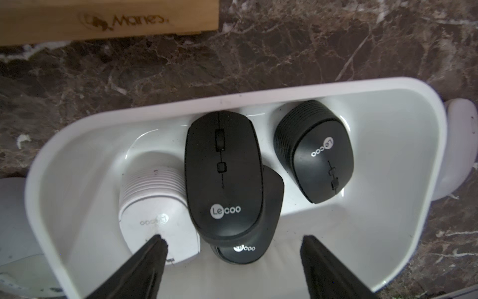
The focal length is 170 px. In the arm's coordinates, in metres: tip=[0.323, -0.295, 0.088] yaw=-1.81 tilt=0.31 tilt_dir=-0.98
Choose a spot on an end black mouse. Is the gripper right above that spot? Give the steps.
End black mouse: pixel (244, 253)
Going straight down, the gripper lands at: (228, 223)
Offset right in the picture ~ 0.018 m
Offset up in the picture ~ -0.047 m
Picture right, in the arm's axes = (cos(yaw), sin(yaw)) = (cos(-1.81), sin(-1.81)) = (-0.237, -0.972)
Picture up, in the arm's axes = (-sin(yaw), cos(yaw)) = (0.972, -0.237)
Move = offset right * picture right + offset up * picture up = 0.018 * (-0.237, -0.972) + (-0.047) * (0.972, -0.237) = (-0.050, -0.006) m
Target = tip + move = (0.323, -0.295) + (-0.050, -0.006) = (0.273, -0.301) m
Distance to move = sqrt((-0.050)**2 + (-0.006)**2) = 0.050 m
Lined up (within 0.02 m)? 0.050 >= 0.02, so no
